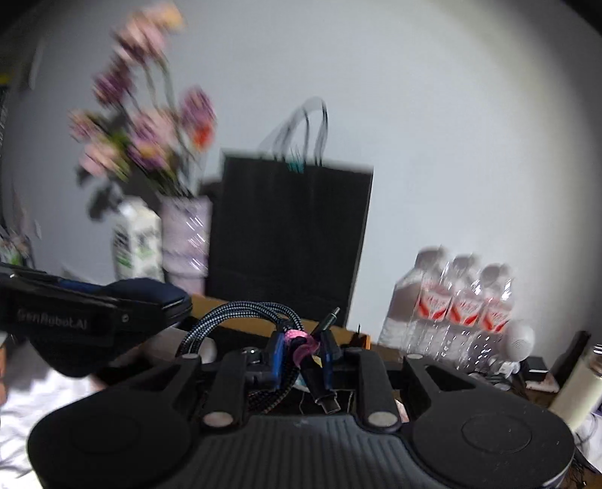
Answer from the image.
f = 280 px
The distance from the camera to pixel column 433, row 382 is 6.9 cm.
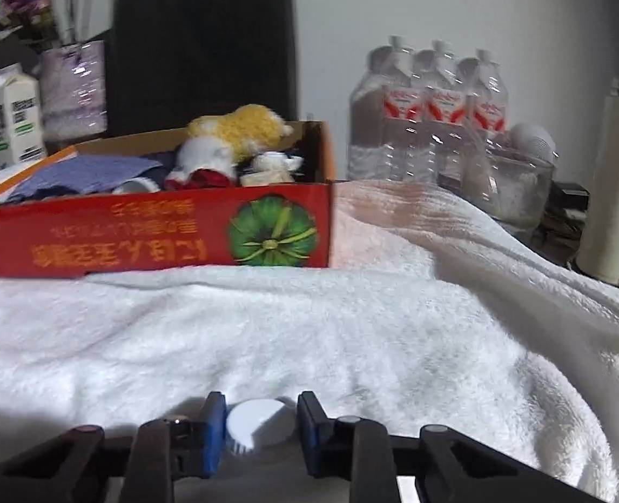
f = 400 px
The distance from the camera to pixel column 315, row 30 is 52.4 cm.
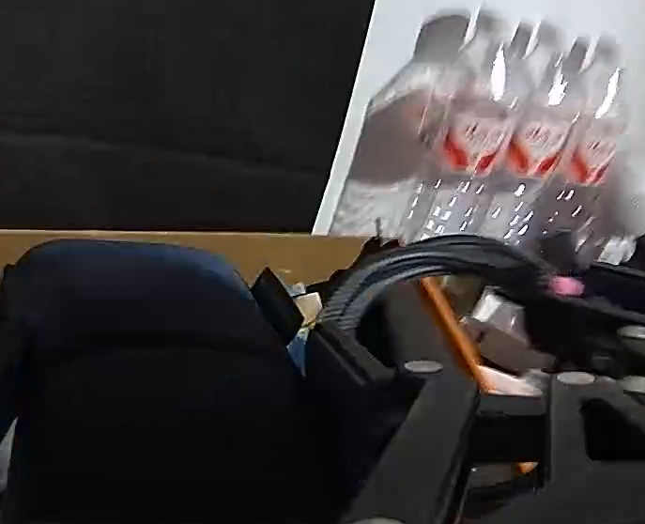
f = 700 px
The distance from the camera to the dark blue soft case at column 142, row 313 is 13.2 cm.
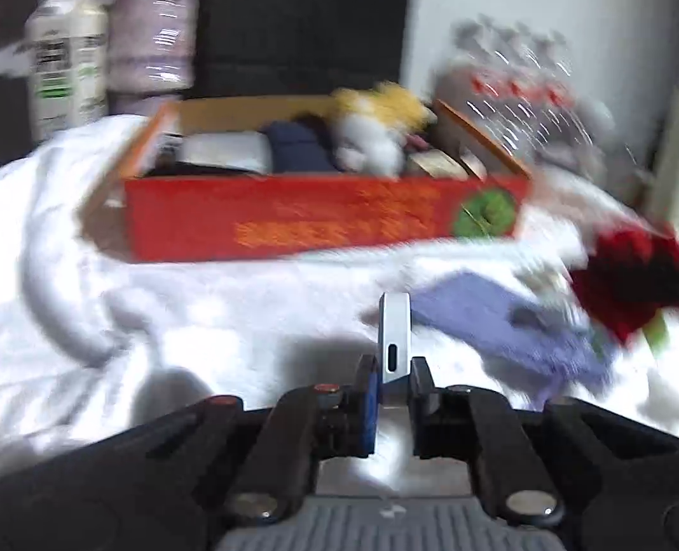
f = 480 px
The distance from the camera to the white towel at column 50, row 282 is 28.7 cm.
